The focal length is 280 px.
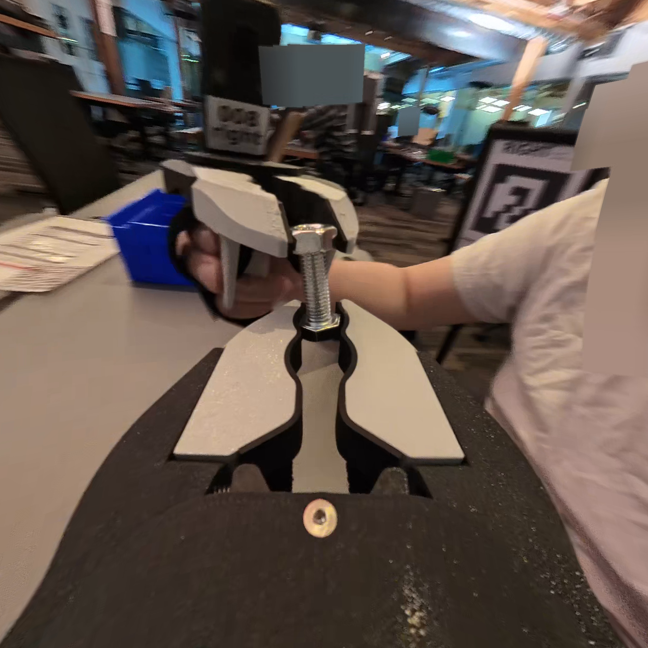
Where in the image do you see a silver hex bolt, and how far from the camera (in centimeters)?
[314,272], 9.9 centimeters

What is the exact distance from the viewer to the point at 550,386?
0.29 m

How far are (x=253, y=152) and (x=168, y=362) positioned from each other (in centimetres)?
25.5

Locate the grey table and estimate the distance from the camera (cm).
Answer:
(78, 349), 32.8 cm

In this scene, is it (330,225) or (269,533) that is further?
(330,225)

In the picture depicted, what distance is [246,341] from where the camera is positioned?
9.8cm

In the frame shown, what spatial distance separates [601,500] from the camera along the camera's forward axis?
0.24 meters

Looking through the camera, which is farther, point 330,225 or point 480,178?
point 480,178

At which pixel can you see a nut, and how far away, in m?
[319,326], 0.109 m

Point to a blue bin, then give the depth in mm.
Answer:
(147, 235), 404 mm

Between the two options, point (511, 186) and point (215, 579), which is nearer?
point (215, 579)

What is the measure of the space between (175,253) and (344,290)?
8.70 inches

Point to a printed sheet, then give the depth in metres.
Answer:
[42, 253], 0.477 metres

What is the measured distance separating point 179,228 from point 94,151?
1378 mm

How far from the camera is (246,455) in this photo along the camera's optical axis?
6.4cm

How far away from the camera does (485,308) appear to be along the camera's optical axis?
35.8 centimetres

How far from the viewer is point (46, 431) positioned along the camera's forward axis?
24.9 centimetres

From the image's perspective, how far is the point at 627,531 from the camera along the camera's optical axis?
0.22 m

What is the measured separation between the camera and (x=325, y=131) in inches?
68.85

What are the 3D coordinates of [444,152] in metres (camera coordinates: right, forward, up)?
(1.724, 3.992, 2.459)

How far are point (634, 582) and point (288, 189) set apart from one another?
14.36 inches

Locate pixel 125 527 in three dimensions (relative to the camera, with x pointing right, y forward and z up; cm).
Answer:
(-3.6, 5.1, -3.7)
